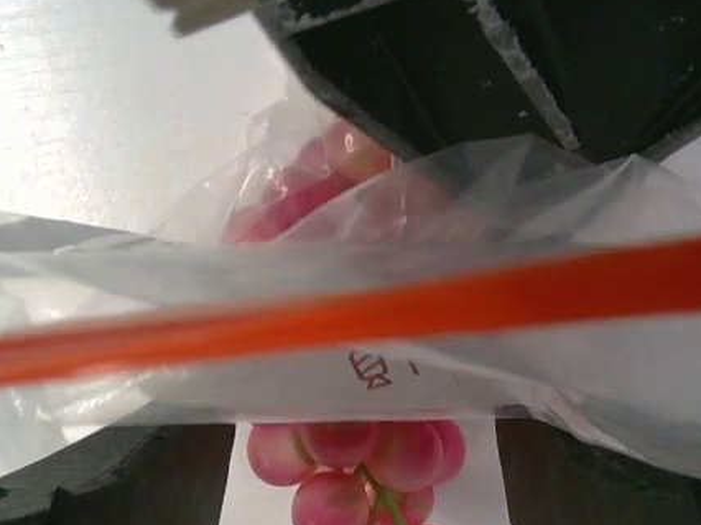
1. What's the z-distance of the point at <524, 417> from the camera?
Around 11.7 centimetres.
2. Checking: how far is the point at <9, 267> from my camera right now?
Around 16.5 centimetres.
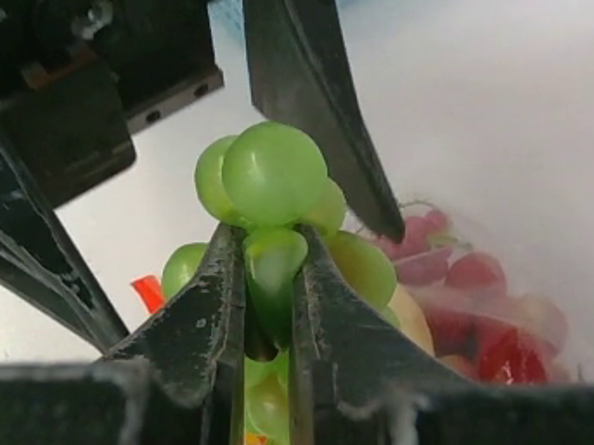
3. What's the z-distance of the point at <70, 101> from the camera?
Around 19.6 centimetres.
4. Checking: how far is the point at <506, 127> from my camera right now?
Around 54.2 centimetres.
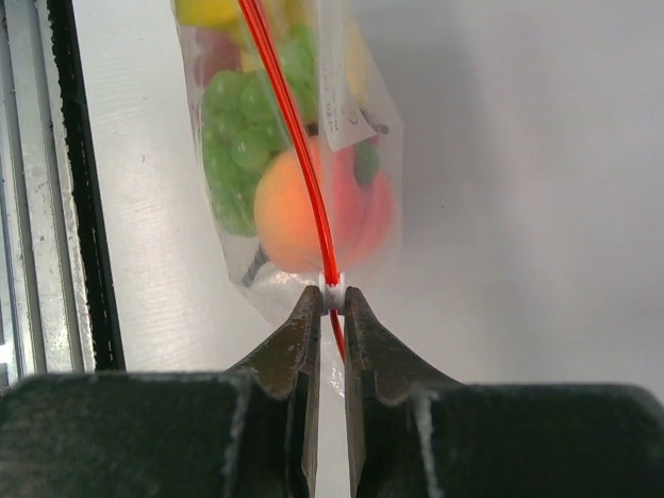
5. What's the z-distance of the point at <523, 42> from the camera?
Around 39.3 centimetres.
6. Checking: how far is the point at <400, 135> from my camera right now?
Around 36.8 centimetres.
